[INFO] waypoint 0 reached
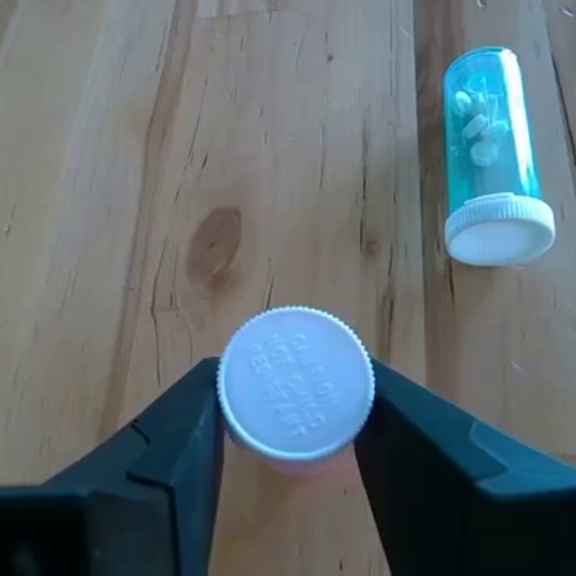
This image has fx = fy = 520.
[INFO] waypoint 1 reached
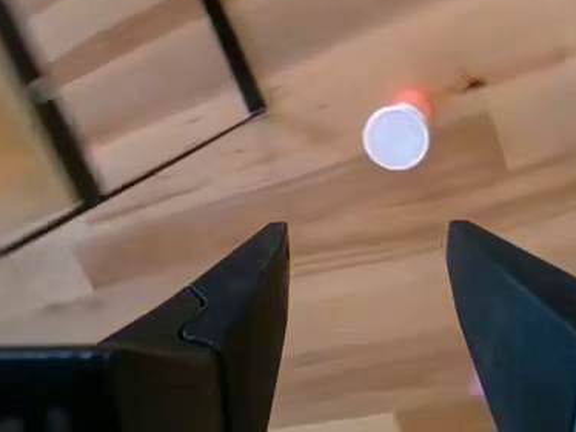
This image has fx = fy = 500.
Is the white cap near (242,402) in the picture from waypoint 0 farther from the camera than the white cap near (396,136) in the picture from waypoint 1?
no

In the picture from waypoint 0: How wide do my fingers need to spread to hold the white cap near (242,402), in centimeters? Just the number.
2.6

